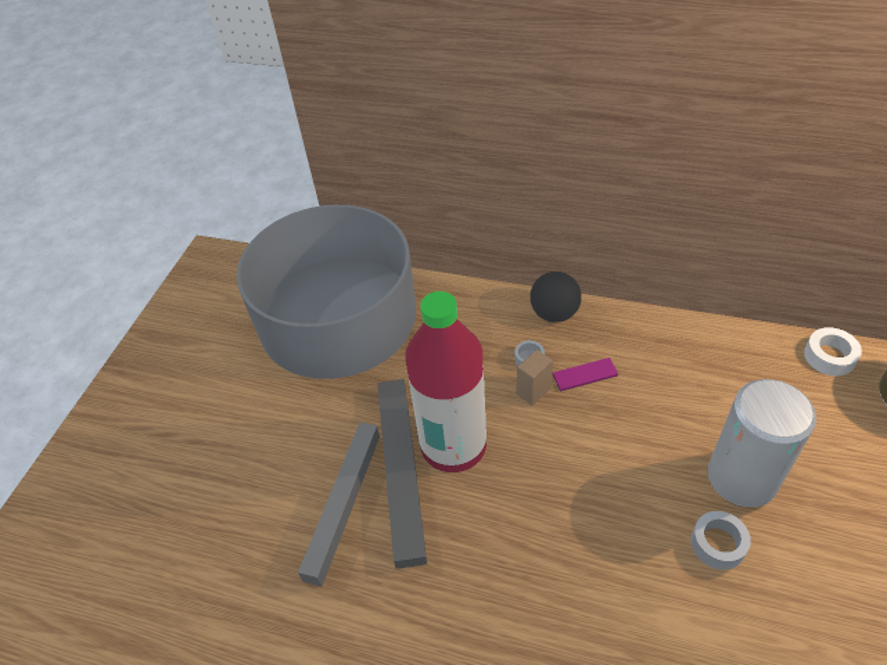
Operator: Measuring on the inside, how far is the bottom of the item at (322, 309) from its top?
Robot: about 3.3 inches
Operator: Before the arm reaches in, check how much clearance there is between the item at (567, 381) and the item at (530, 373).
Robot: about 0.3 inches
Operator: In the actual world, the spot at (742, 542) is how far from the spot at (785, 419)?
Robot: about 4.9 inches
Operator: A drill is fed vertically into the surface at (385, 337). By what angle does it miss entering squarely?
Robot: about 89 degrees
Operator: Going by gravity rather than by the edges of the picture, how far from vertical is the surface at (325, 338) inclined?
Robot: about 0 degrees
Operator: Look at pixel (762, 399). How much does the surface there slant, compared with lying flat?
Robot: about 0 degrees
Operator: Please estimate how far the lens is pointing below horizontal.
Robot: about 49 degrees
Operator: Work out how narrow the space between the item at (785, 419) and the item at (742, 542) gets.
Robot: about 0.8 inches
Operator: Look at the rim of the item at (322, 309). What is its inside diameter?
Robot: about 7.3 inches
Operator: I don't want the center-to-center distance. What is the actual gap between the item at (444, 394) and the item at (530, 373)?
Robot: about 2.2 inches
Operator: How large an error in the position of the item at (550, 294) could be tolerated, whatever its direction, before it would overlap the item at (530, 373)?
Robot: about 2.7 inches
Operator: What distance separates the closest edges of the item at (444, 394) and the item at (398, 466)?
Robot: about 0.3 inches
